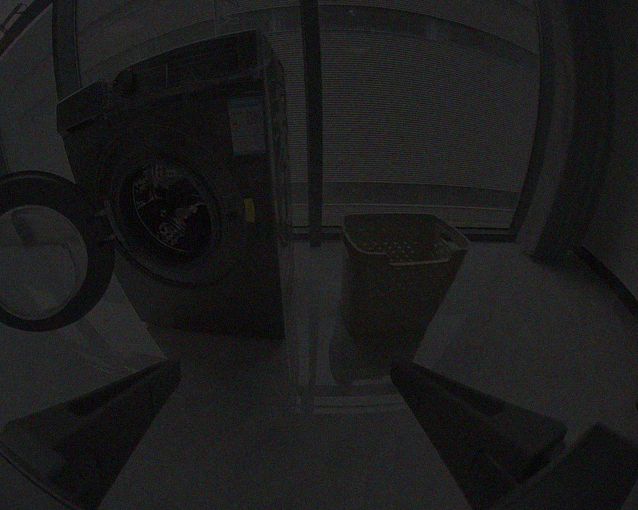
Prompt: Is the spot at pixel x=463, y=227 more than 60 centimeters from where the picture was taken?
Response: Yep.

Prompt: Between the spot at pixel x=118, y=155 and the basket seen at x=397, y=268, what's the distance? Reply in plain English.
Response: As the crow flies, the spot at pixel x=118, y=155 to the basket seen at x=397, y=268 is 76.4 centimeters.

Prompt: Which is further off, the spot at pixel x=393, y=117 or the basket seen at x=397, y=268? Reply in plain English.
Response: Of the spot at pixel x=393, y=117 and the basket seen at x=397, y=268, the one farther from the camera is the spot at pixel x=393, y=117.

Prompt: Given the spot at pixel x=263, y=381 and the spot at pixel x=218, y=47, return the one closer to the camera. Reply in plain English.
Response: Of the spot at pixel x=263, y=381 and the spot at pixel x=218, y=47, nearest the camera position is the spot at pixel x=218, y=47.

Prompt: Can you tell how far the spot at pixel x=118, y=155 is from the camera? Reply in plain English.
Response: In this image, the depth of the spot at pixel x=118, y=155 is roughly 37.4 centimeters.

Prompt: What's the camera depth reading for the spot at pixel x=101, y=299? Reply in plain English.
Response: The distance between the camera and the spot at pixel x=101, y=299 comes out to 78.6 centimeters.

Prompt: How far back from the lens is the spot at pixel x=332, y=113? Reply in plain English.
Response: From the lens, the spot at pixel x=332, y=113 is about 97.1 centimeters away.

